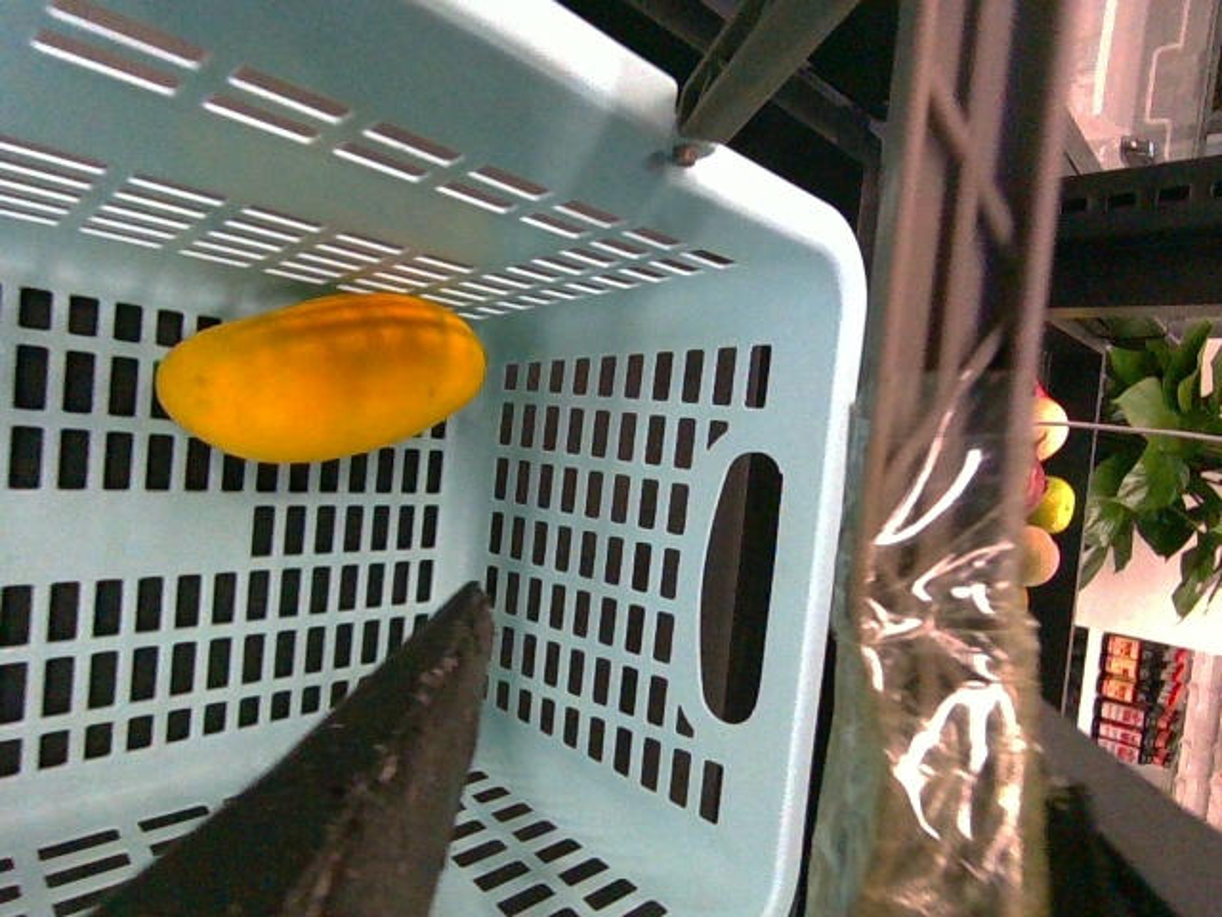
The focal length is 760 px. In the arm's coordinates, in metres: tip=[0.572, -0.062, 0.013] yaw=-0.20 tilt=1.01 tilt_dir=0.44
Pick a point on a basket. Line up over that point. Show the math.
Basket: pixel (631, 497)
Going straight down, the gripper lands at: (32, 506)
Offset right in the picture ≈ 0.183 m
Offset up in the picture ≈ 0.007 m
Picture right, in the arm's axes = (cos(yaw), sin(yaw)) = (cos(-0.20), sin(-0.20)) = (0.980, -0.199)
Picture up, in the arm's axes = (-sin(yaw), cos(yaw)) = (0.199, 0.980)
Move = offset right * picture right + offset up * picture up = 0.183 * (0.980, -0.199) + 0.007 * (0.199, 0.980) = (0.181, -0.030) m
Target = tip + move = (0.572, -0.062) + (0.181, -0.030) = (0.753, -0.092) m
Length of the move = sqrt(0.181^2 + (-0.030)^2) = 0.183 m
Lined up before moving (within 0.02 m)? 0.183 >= 0.02, so no
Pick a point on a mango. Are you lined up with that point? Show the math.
Mango: pixel (321, 377)
Going straight down, the gripper lands at: (32, 506)
Offset right in the picture ≈ 0.066 m
Offset up in the picture ≈ 0.048 m
Picture right, in the arm's axes = (cos(yaw), sin(yaw)) = (cos(-0.20), sin(-0.20)) = (0.980, -0.199)
Picture up, in the arm's axes = (-sin(yaw), cos(yaw)) = (0.199, 0.980)
Move = offset right * picture right + offset up * picture up = 0.066 * (0.980, -0.199) + 0.048 * (0.199, 0.980) = (0.074, 0.034) m
Target = tip + move = (0.572, -0.062) + (0.074, 0.034) = (0.646, -0.028) m
Length of the move = sqrt(0.074^2 + 0.034^2) = 0.081 m
Lined up (within 0.02 m)? 0.081 >= 0.02, so no
